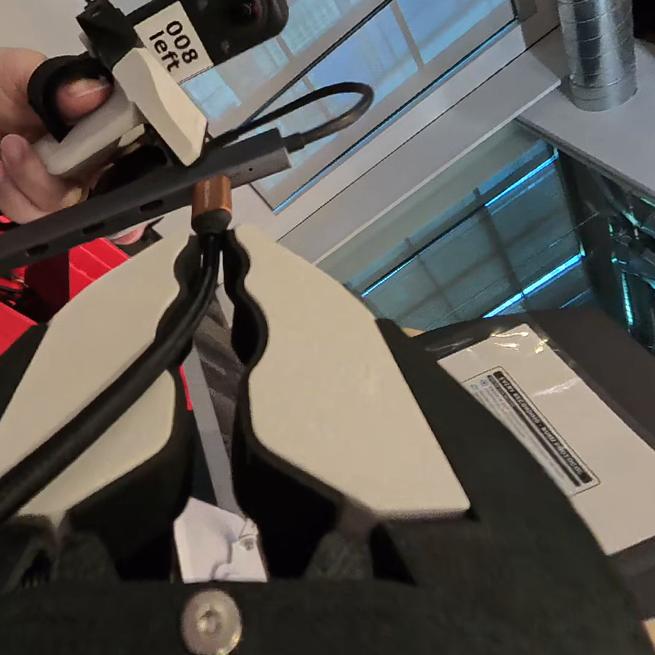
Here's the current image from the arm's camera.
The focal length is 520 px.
Determine whether point 397,433 is positioned at a distance of less than 4.4 cm from the camera.
nope
Point 651,460 and point 397,433: distance? Round it.
approx. 50 cm
I'd like the distance from the camera to point 573,6. Round it.
approx. 282 cm
Which one's further back, point 365,77 or point 651,460?
point 365,77
Depth reading at point 565,513? Round it.
approx. 8 cm
